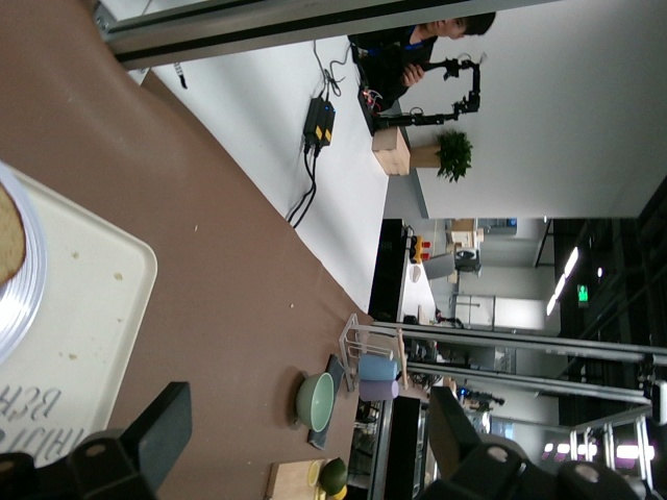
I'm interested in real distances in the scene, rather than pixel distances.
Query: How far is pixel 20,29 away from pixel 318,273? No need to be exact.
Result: About 76 cm.
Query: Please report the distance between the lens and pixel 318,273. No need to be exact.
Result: About 104 cm.
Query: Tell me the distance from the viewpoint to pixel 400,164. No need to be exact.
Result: About 161 cm.
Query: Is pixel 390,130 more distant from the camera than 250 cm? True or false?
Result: False.
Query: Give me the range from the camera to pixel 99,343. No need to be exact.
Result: About 46 cm.
